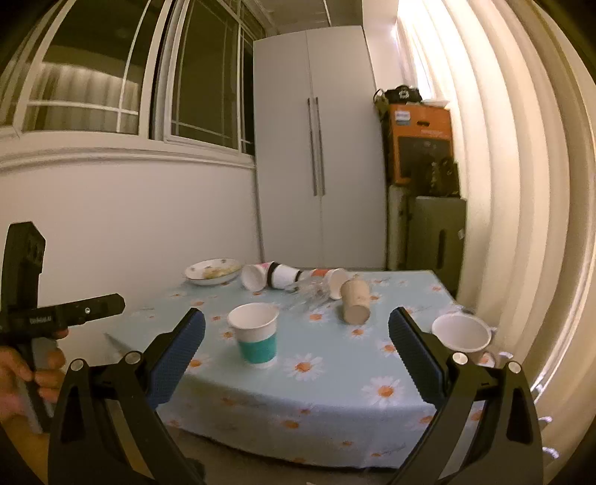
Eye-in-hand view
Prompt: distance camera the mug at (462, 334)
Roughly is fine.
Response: 27 centimeters

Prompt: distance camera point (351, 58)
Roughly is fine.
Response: 134 centimeters

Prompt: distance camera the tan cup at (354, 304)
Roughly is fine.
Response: 42 centimeters

